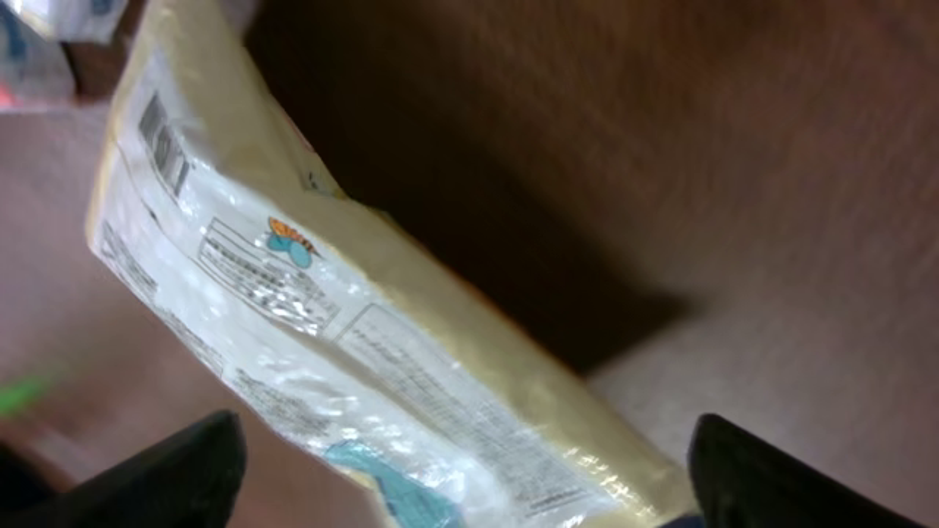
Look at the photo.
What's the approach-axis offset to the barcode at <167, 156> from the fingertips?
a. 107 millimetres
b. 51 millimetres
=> b.
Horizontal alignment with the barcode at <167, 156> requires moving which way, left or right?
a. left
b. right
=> a.
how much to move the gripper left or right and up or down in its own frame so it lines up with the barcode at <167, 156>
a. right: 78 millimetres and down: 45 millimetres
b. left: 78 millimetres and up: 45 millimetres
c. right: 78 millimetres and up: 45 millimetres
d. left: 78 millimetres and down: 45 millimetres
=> b.
